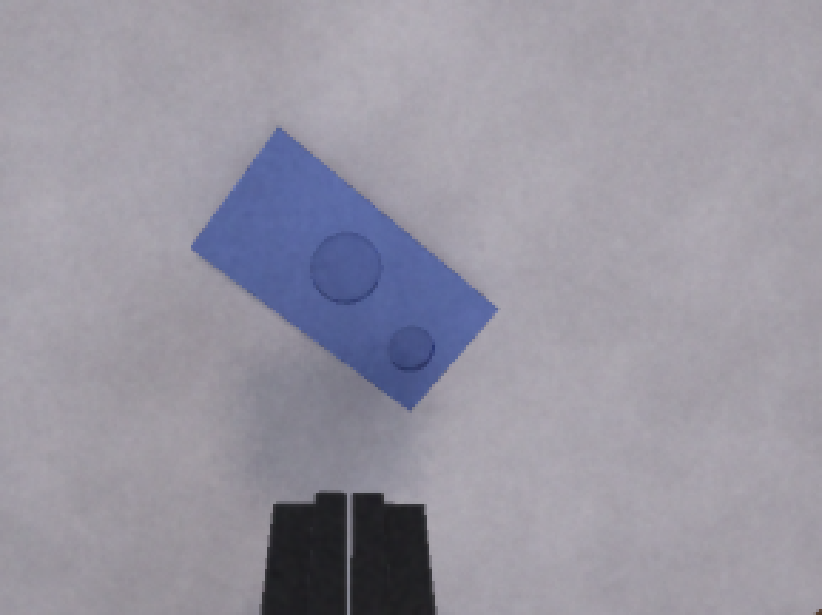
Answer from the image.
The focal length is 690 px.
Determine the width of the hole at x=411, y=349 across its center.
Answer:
1.4 cm.
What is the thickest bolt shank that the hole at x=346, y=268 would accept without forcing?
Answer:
2.0 cm.
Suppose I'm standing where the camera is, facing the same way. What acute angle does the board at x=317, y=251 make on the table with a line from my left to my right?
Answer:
40 deg.
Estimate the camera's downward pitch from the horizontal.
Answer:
74 deg.
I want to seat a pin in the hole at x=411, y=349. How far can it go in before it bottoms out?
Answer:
0.4 cm.
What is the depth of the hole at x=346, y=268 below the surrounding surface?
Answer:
0.5 cm.
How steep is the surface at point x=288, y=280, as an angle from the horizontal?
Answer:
0 deg.
